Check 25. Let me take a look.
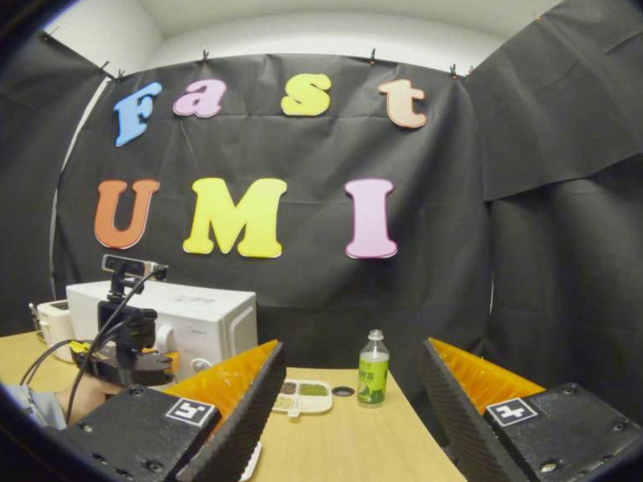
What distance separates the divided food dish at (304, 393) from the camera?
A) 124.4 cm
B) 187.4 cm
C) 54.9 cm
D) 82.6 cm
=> C)
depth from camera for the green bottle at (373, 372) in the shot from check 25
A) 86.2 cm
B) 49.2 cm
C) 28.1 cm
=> B)
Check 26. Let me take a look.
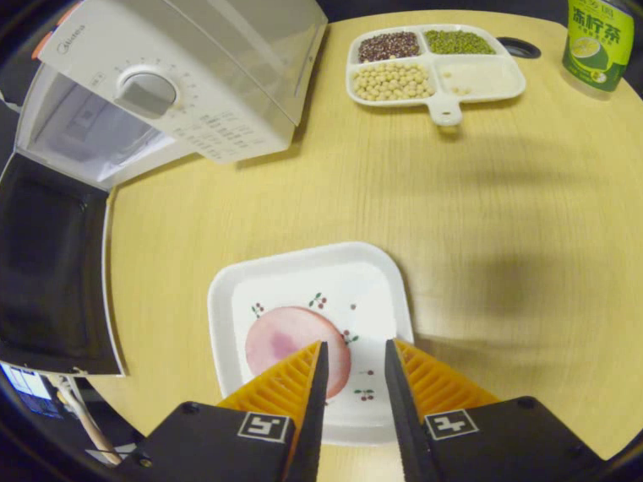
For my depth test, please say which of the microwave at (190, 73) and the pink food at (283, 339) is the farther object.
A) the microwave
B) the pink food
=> B)
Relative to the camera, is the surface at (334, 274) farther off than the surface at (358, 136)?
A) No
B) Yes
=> A)
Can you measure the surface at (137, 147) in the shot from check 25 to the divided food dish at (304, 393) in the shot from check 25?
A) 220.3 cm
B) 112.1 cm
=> B)
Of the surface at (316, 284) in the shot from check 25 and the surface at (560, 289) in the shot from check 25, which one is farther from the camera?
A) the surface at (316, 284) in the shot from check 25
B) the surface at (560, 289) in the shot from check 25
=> A)
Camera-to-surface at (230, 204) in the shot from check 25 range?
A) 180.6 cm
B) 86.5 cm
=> B)
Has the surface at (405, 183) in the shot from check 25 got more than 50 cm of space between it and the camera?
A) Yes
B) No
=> A)
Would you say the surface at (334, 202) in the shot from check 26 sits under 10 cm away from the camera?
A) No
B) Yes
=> A)
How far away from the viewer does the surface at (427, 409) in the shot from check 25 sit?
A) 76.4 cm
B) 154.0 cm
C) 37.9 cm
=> A)
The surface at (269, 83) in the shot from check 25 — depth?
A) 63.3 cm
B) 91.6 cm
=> B)
